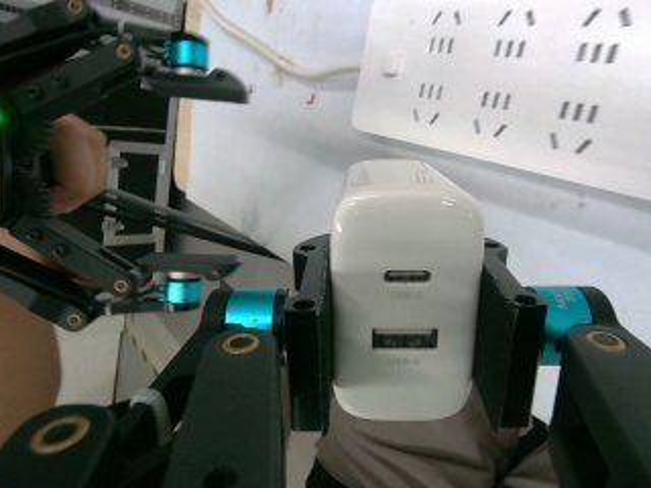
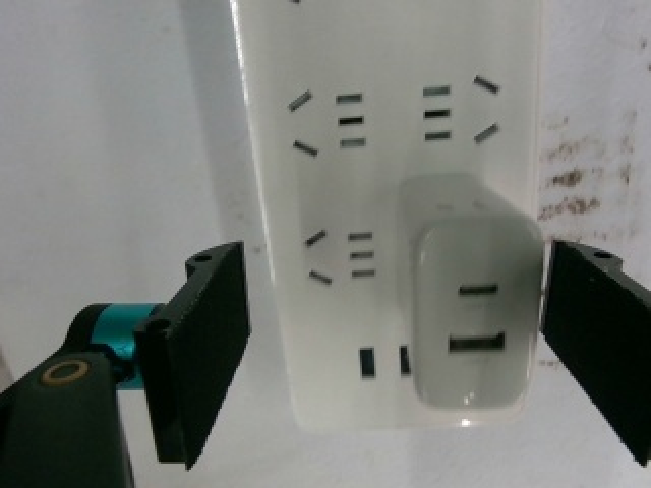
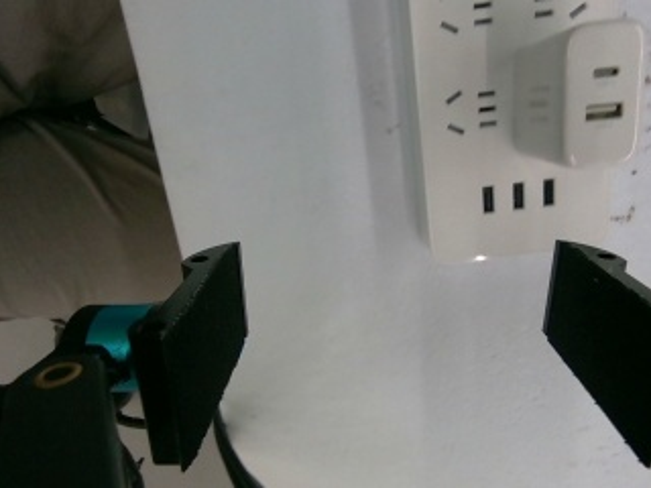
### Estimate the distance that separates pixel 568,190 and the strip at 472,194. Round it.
4cm.

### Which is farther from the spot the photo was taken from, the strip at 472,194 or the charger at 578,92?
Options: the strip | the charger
the strip

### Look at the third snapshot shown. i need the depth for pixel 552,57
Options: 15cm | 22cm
15cm

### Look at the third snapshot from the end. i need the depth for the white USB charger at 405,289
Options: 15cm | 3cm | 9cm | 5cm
9cm

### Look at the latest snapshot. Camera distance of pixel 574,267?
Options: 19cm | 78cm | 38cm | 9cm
9cm

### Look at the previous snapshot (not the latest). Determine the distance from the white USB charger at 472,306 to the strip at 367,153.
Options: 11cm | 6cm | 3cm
6cm

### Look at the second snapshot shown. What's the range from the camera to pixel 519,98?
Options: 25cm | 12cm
12cm

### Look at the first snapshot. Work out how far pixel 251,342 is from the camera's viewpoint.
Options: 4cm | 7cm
7cm

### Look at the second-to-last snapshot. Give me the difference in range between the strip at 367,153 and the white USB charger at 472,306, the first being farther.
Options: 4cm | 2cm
4cm

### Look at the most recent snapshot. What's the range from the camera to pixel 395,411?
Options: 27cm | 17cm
27cm

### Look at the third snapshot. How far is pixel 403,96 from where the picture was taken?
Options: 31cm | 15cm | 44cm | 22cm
22cm

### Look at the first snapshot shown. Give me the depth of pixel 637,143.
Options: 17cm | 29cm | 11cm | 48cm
17cm

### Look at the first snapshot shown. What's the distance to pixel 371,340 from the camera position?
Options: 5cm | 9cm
9cm

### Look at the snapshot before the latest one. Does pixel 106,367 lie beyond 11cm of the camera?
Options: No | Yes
No

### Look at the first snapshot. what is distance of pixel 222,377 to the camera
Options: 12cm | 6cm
6cm

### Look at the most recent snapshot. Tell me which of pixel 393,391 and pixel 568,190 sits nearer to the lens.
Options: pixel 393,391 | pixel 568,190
pixel 568,190

